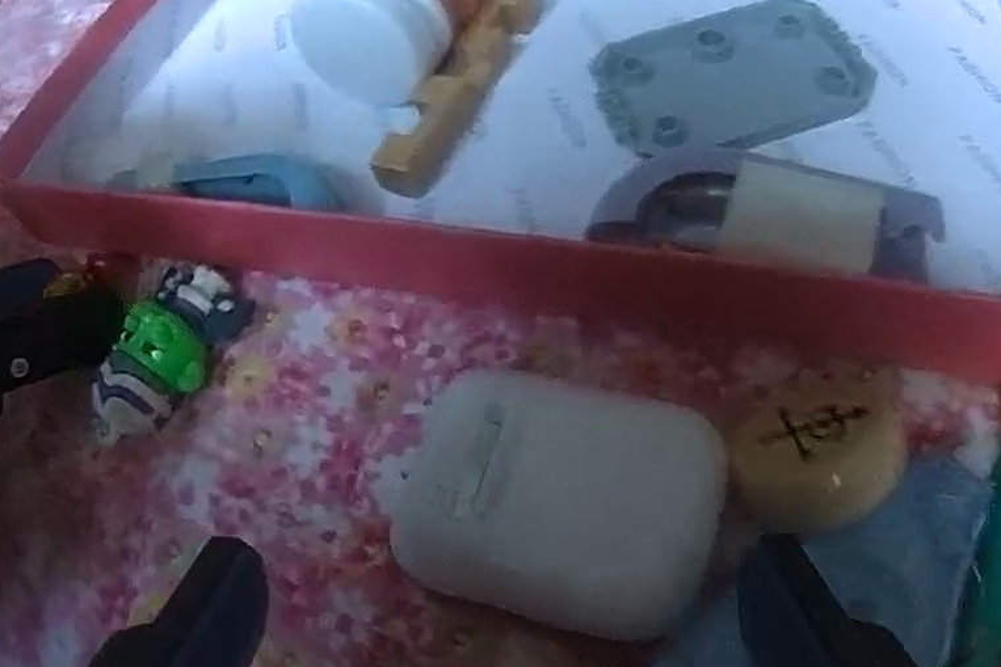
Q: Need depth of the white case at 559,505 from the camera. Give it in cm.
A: 13.0 cm
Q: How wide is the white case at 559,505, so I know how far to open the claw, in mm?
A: 52 mm
